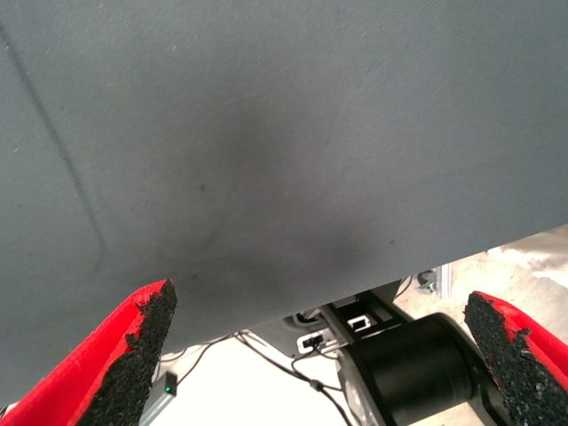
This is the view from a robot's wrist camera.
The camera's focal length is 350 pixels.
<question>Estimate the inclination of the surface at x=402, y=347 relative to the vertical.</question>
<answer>4 deg</answer>
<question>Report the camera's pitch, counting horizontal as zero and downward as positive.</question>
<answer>65 deg</answer>
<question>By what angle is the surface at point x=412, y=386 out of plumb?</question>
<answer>50 deg</answer>
